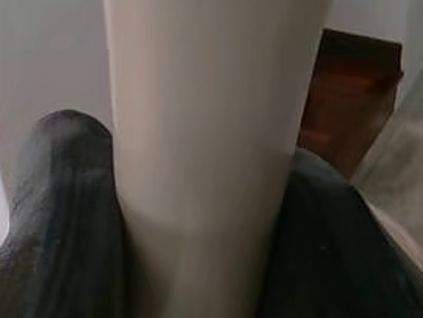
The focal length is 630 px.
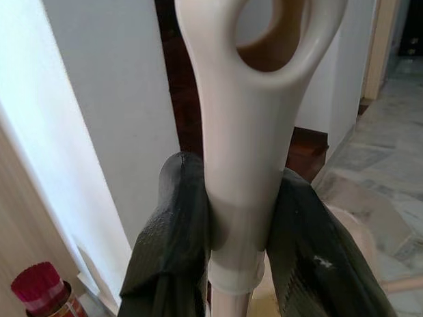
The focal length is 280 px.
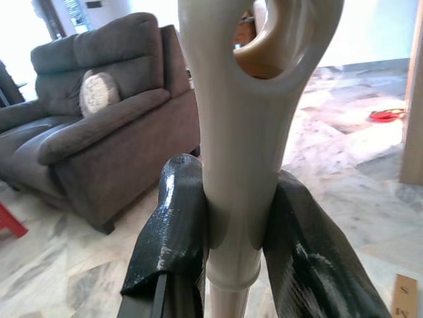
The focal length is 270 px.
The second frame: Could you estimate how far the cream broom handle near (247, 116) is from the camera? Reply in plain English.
The camera is separated from the cream broom handle near (247, 116) by 58 mm.
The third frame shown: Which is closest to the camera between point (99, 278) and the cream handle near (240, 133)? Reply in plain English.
The nearer to the camera, of point (99, 278) and the cream handle near (240, 133), is the cream handle near (240, 133).
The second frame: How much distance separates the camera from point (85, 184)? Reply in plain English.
From where the picture was taken, point (85, 184) is about 504 mm away.
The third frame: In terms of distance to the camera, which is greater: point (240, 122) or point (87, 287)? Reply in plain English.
Between point (87, 287) and point (240, 122), the one that lies farther from the camera is point (87, 287).
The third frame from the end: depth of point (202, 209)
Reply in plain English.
Seen from the camera, point (202, 209) lies at a depth of 70 mm.
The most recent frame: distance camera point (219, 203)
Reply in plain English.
The estimated depth of point (219, 203) from the camera is 73 mm.
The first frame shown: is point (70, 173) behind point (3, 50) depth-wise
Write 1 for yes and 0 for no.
0
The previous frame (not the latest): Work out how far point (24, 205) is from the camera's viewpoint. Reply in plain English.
The range from the camera to point (24, 205) is 779 mm.
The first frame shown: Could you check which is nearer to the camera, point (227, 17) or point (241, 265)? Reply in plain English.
Of the two, point (227, 17) and point (241, 265), the one nearest the camera is point (227, 17).
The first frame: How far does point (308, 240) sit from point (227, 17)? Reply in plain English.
The segment joining point (227, 17) and point (308, 240) has a length of 28 mm.
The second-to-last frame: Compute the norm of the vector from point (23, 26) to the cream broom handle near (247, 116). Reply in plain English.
The direct distance between point (23, 26) and the cream broom handle near (247, 116) works out to 443 mm.
